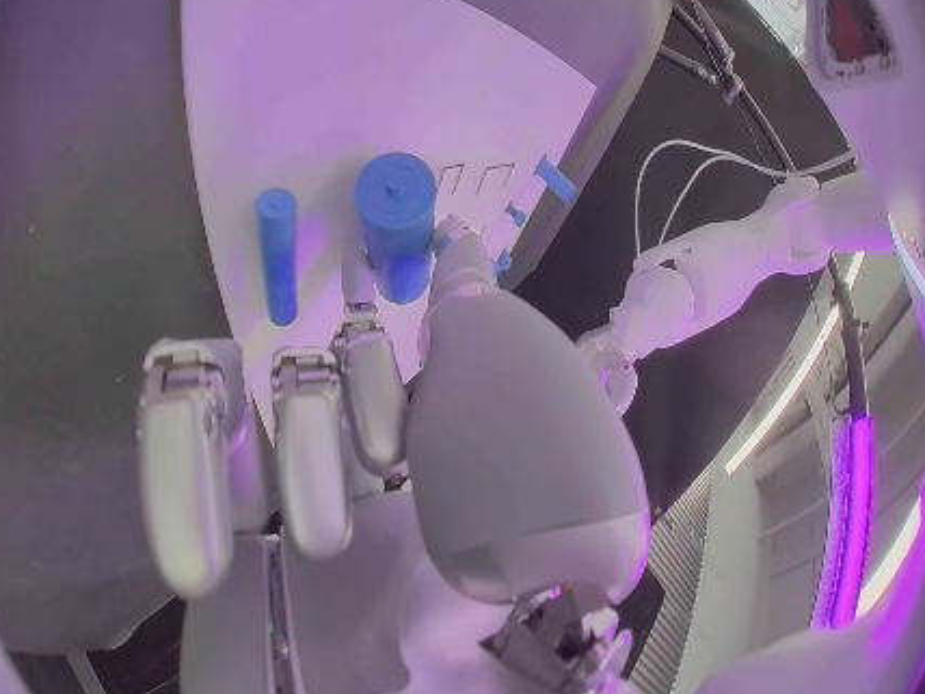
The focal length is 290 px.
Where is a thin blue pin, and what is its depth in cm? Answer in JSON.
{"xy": [277, 251], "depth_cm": 9.4}
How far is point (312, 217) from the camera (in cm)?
11.6
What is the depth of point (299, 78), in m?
0.074
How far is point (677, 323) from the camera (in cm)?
29.4
